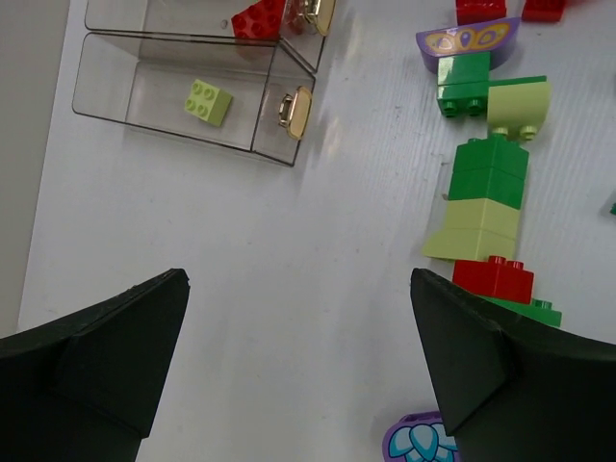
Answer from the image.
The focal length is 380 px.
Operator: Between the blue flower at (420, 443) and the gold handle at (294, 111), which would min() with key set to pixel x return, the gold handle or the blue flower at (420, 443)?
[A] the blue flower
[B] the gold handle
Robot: B
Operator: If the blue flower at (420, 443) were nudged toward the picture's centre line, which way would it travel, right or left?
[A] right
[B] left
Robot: B
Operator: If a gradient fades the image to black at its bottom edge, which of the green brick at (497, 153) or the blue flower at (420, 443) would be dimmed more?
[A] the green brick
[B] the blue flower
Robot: B
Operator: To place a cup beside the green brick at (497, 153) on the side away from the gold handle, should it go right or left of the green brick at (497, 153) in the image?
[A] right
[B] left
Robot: A
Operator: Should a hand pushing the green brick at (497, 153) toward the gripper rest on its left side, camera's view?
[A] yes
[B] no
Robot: B
